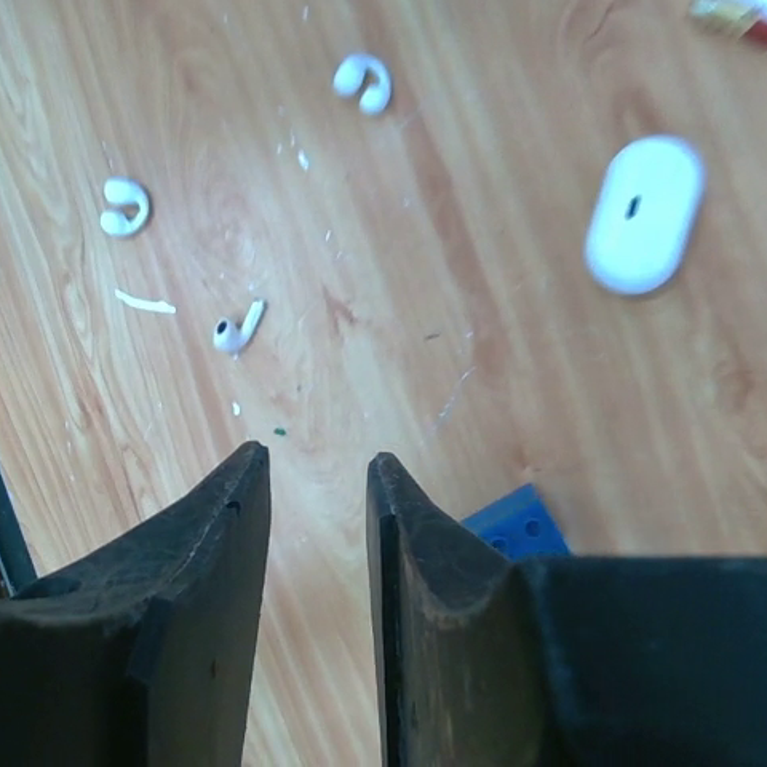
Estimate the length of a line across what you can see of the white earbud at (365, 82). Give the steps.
True size ≈ 2.8 cm
Edge pixels: (340, 63), (389, 100)
Apparent size = √((389 − 340)² + (100 − 63)²) = 61 px
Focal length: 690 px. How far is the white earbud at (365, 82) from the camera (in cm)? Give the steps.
Depth = focal length × true size ÷ apparent size = 690 × 2.8 ÷ 61 = 31.7 cm
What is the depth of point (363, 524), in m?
0.337
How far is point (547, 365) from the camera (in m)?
0.319
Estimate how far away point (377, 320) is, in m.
0.331
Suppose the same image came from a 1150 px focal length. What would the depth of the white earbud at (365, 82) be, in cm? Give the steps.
Depth = focal length × true size ÷ apparent size = 1150 × 2.8 ÷ 61 = 52.8 cm
